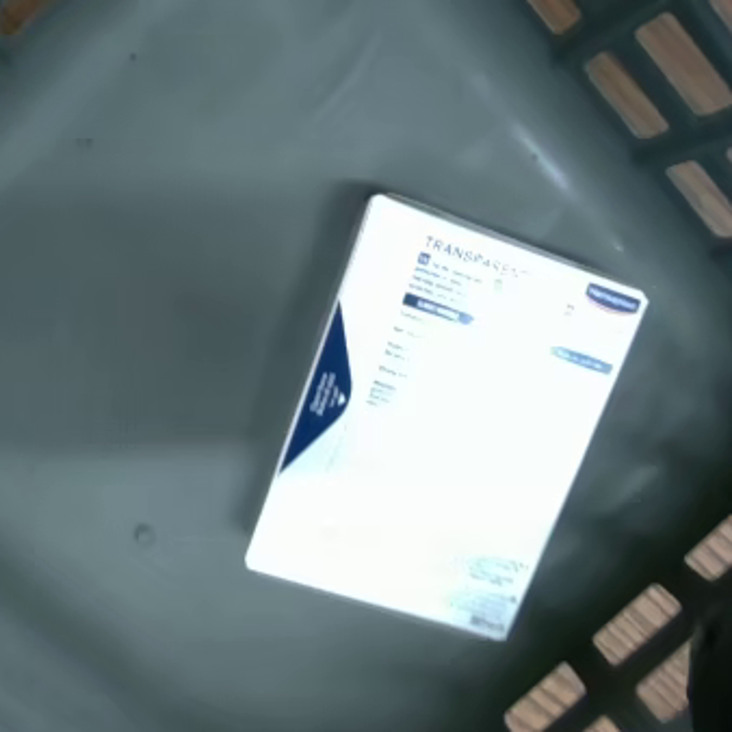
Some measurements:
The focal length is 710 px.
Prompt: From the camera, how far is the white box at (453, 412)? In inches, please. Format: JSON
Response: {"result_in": 7.8}

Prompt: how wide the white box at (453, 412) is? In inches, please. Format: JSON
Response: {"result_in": 3.3}

